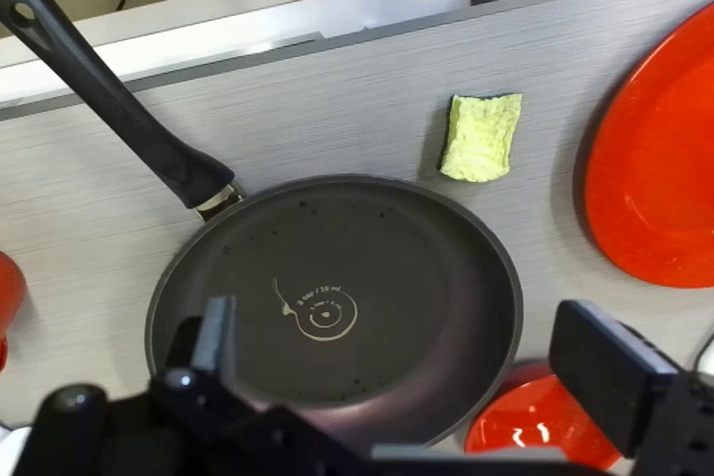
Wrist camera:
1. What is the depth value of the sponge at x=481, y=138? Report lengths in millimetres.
Its depth is about 445 millimetres.
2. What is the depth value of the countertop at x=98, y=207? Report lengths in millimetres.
Its depth is about 479 millimetres.
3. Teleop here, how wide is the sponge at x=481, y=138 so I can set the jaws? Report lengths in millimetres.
It's about 51 millimetres across.
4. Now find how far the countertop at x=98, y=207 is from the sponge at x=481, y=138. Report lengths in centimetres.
~30.9 centimetres
